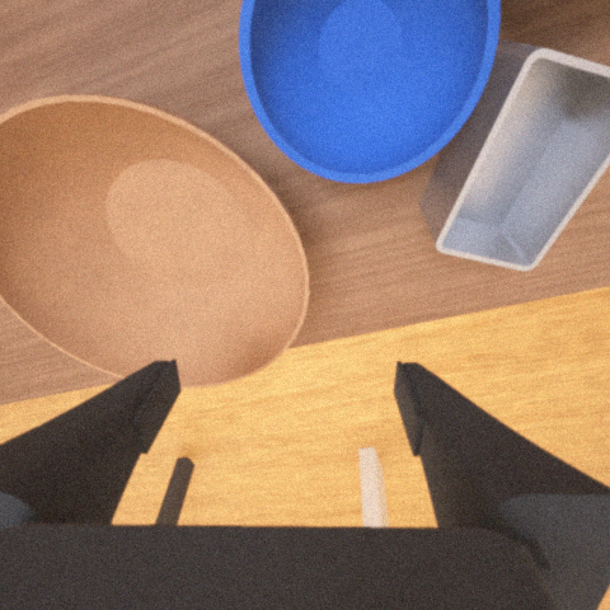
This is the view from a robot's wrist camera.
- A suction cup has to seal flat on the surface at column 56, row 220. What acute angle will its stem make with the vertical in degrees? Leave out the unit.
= 48
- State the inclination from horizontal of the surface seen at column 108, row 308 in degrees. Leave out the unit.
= 50
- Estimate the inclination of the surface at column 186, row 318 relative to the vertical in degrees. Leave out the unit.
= 46
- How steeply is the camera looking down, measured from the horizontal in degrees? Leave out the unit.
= 51
